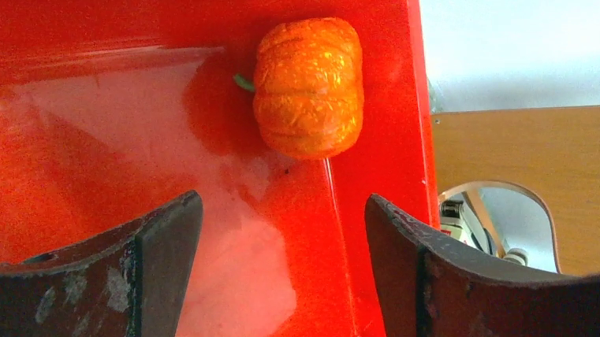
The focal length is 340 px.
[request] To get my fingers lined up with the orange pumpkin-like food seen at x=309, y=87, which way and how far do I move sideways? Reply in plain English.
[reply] With respect to the gripper tips, the lateral displacement of the orange pumpkin-like food seen at x=309, y=87 is 12 mm right.
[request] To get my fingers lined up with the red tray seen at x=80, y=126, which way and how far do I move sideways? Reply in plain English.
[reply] With respect to the gripper tips, the lateral displacement of the red tray seen at x=80, y=126 is 86 mm left.
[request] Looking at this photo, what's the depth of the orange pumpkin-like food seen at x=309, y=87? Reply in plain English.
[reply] Judging by eye, the orange pumpkin-like food seen at x=309, y=87 is 150 mm from the camera.
